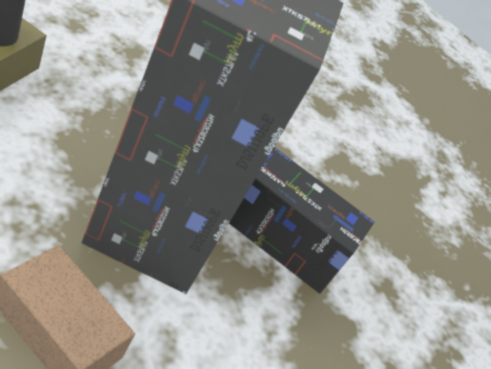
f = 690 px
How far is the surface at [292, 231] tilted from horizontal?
90°
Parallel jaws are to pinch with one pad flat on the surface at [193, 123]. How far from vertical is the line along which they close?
90°
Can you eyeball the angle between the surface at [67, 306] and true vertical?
90°
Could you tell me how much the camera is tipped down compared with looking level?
42°
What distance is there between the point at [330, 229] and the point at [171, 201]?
13 centimetres
